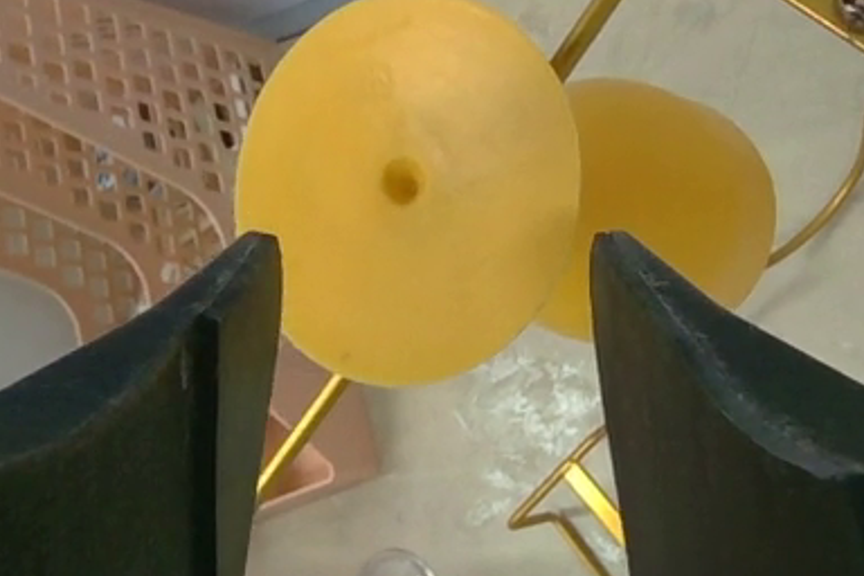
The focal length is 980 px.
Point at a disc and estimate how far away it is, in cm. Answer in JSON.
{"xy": [410, 149], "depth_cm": 18.1}
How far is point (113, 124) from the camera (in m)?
0.575
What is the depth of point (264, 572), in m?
0.654
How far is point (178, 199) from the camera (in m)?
0.700
